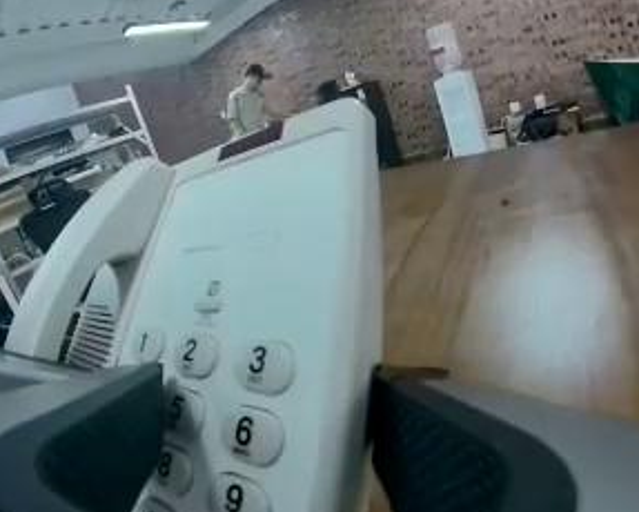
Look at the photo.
| depth separation point 134,54 to point 219,56 | 0.72 meters |
| point 457,176 distance from lens | 0.59 meters |
| camera depth of point 386,212 | 0.55 meters |
| range to point 388,112 | 3.38 meters |
| point 528,228 camera range | 0.36 meters |
